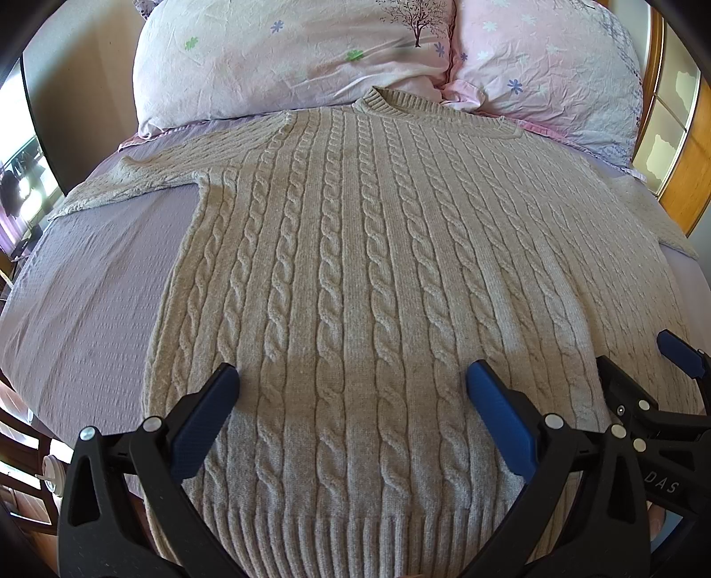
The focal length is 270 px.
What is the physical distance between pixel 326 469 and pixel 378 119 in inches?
13.38

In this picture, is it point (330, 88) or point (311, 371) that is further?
point (330, 88)

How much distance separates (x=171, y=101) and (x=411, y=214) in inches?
16.36

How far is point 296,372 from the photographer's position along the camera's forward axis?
0.388 feet

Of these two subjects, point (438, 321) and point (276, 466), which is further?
point (438, 321)

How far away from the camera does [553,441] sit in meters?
0.054

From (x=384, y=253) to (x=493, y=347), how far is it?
8.0 centimetres

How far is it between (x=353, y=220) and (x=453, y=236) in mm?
65

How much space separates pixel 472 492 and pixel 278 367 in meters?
0.104

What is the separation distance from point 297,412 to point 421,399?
54 millimetres

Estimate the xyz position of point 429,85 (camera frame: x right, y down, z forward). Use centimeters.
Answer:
(10.5, -29.4, 29.4)

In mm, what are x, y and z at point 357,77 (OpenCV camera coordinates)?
(3, -290, 282)

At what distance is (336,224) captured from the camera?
171 mm

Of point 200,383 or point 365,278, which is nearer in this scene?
point 200,383

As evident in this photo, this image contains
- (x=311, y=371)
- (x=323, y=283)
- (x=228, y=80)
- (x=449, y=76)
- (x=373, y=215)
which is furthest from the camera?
(x=449, y=76)

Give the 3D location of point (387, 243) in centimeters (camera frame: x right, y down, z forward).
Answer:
(1.9, -3.0, 16.1)

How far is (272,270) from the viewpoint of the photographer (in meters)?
0.151

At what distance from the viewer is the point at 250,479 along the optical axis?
0.297ft

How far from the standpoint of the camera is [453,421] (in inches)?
4.08

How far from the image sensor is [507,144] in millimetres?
257

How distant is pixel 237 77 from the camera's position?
0.858 feet

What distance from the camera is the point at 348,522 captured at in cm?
8.1

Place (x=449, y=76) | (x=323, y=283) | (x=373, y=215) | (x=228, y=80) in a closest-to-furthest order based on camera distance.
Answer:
1. (x=323, y=283)
2. (x=373, y=215)
3. (x=228, y=80)
4. (x=449, y=76)
